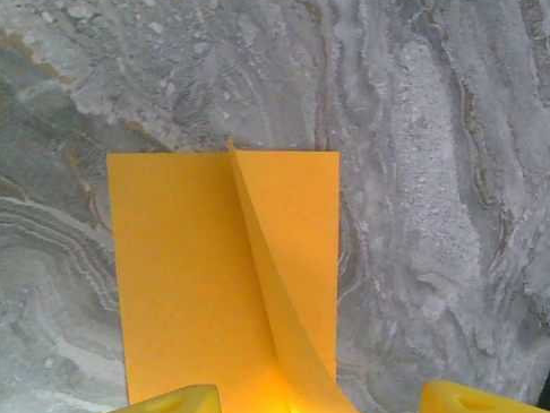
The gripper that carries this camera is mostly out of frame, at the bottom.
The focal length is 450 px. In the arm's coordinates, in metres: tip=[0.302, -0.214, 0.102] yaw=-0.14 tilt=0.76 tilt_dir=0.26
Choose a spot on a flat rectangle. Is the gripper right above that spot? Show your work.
Flat rectangle: pixel (194, 308)
Where the gripper would land: (155, 306)
Gap right in the image ≈ 0.015 m
Gap up in the image ≈ -0.003 m
Image right, in the arm's axes = (cos(yaw), sin(yaw)) = (cos(-0.14), sin(-0.14)) = (0.990, -0.140)
Image up, in the arm's axes = (-sin(yaw), cos(yaw)) = (0.140, 0.990)
Move = gap right * image right + gap up * image up = 0.015 * (0.990, -0.140) + (-0.003) * (0.140, 0.990) = (0.014, -0.005) m
Goal = tip + move = (0.302, -0.214) + (0.014, -0.005) = (0.316, -0.219) m
Length of the move = sqrt(0.014^2 + (-0.005)^2) = 0.015 m
Lined up (within 0.02 m)? 0.015 < 0.02, so yes
